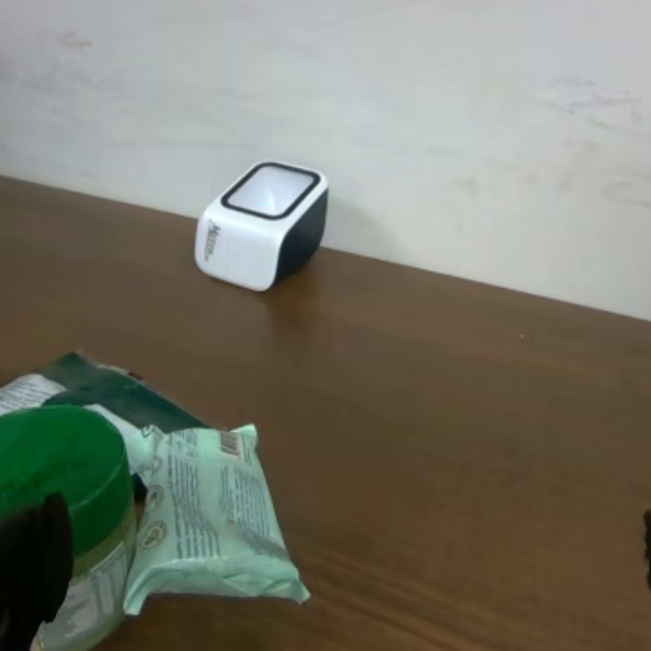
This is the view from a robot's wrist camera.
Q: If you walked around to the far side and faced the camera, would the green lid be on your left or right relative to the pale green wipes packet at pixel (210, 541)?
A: right
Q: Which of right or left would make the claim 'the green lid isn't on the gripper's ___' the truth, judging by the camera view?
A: right
